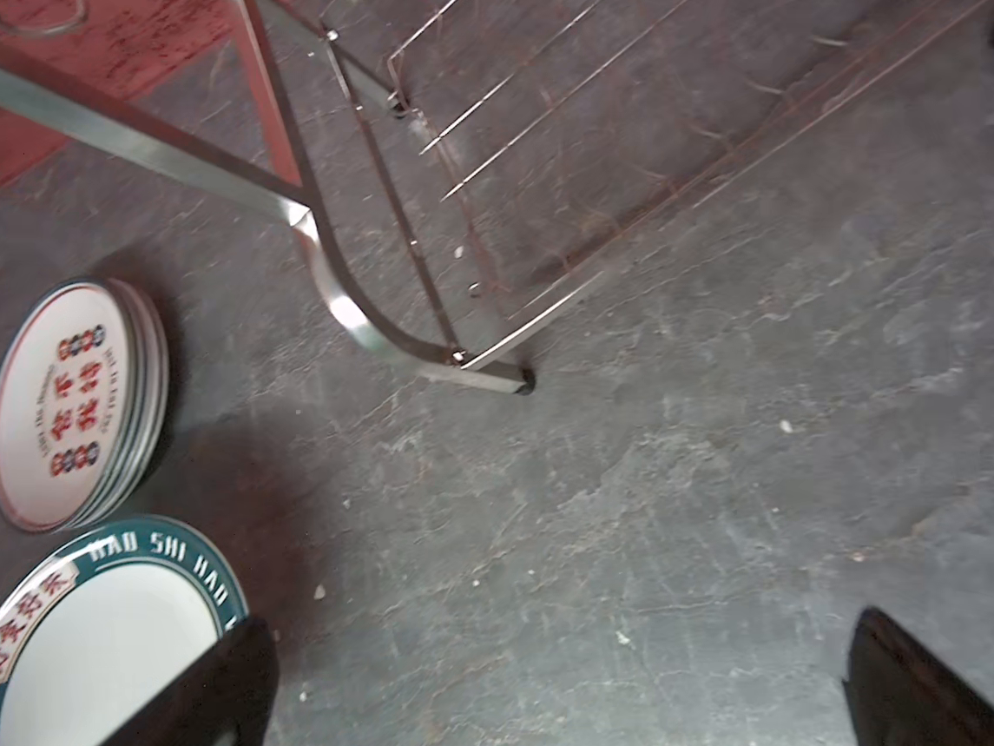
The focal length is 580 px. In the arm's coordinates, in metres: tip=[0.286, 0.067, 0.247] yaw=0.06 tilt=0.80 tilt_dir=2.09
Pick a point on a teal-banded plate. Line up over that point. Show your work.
Teal-banded plate: at (132, 599)
Spot straight below the gripper: (745, 532)
Gap right in the image ≈ -0.351 m
Gap up in the image ≈ -0.045 m
Image right, in the arm's axes = (cos(yaw), sin(yaw)) = (cos(0.06), sin(0.06)) = (0.998, 0.060)
Image up, in the arm's axes = (-sin(yaw), cos(yaw)) = (-0.060, 0.998)
Move = gap right * image right + gap up * image up = -0.351 * (0.998, 0.060) + (-0.045) * (-0.060, 0.998) = (-0.348, -0.066) m
Goal = tip + move = (0.286, 0.067) + (-0.348, -0.066) = (-0.062, 0.001) m
Length of the move = sqrt((-0.348)^2 + (-0.066)^2) = 0.354 m
Lined up before the move (within 0.02 m)? 0.354 >= 0.02, so no
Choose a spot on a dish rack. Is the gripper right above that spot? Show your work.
Dish rack: at (694, 2)
Spot straight below the gripper: (745, 532)
Gap right in the image ≈ -0.010 m
Gap up in the image ≈ 0.297 m
Image right, in the arm's axes = (cos(yaw), sin(yaw)) = (cos(0.06), sin(0.06)) = (0.998, 0.060)
Image up, in the arm's axes = (-sin(yaw), cos(yaw)) = (-0.060, 0.998)
Move = gap right * image right + gap up * image up = -0.010 * (0.998, 0.060) + 0.297 * (-0.060, 0.998) = (-0.028, 0.296) m
Goal = tip + move = (0.286, 0.067) + (-0.028, 0.296) = (0.258, 0.363) m
Length of the move = sqrt((-0.028)^2 + 0.296^2) = 0.297 m
Lined up (within 0.02 m)? 0.297 >= 0.02, so no
